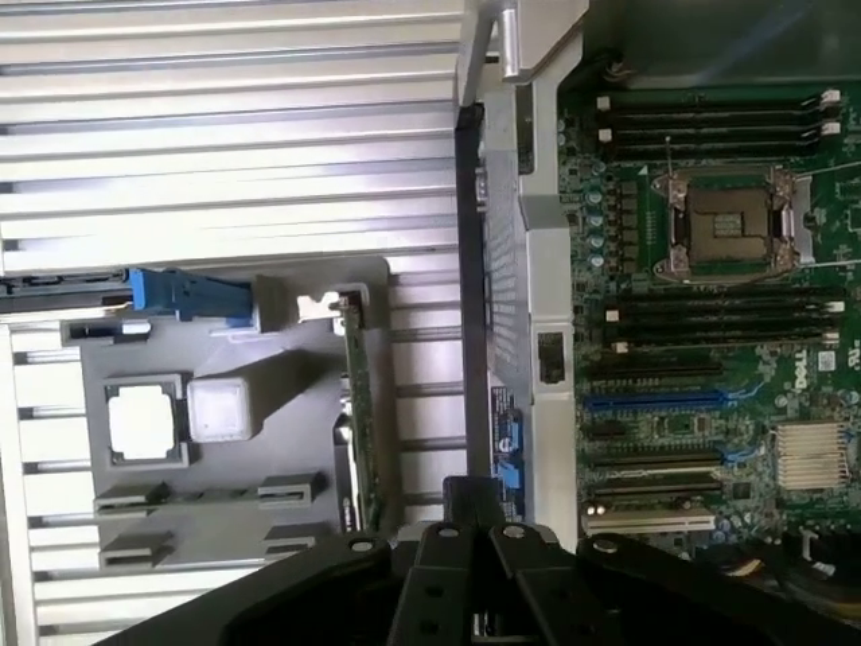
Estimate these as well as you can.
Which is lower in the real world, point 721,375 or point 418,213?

point 418,213

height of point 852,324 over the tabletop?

19 millimeters

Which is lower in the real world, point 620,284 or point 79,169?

point 79,169

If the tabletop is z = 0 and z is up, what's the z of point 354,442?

81 millimeters

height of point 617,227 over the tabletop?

21 millimeters

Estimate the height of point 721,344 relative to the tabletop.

24 millimeters

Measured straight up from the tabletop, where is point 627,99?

23 millimeters

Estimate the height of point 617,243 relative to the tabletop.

21 millimeters

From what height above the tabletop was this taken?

374 millimeters

